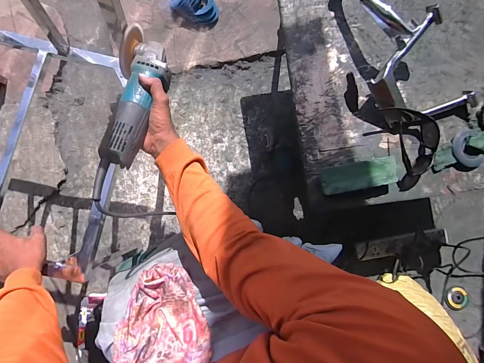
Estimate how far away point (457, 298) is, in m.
1.042
